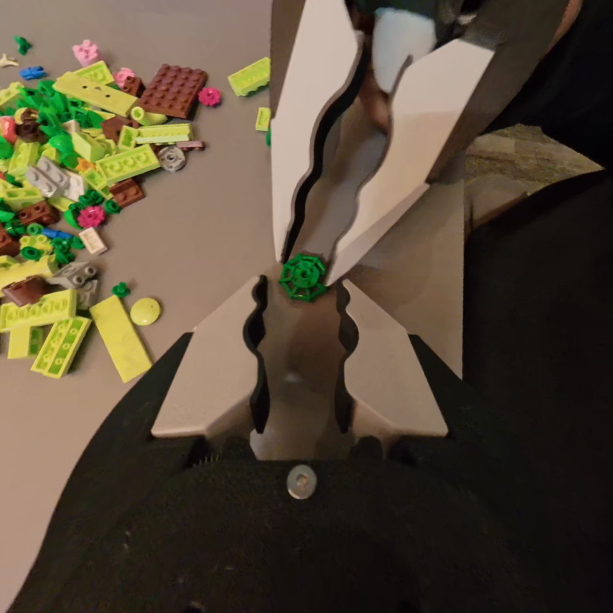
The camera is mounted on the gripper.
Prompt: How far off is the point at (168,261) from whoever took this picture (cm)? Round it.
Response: 16

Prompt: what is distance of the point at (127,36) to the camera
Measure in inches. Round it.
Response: 8

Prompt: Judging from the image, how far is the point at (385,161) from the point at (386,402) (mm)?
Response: 90

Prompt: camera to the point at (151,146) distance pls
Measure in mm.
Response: 166

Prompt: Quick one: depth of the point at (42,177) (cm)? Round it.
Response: 15

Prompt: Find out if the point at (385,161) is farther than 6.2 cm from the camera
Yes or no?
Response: yes

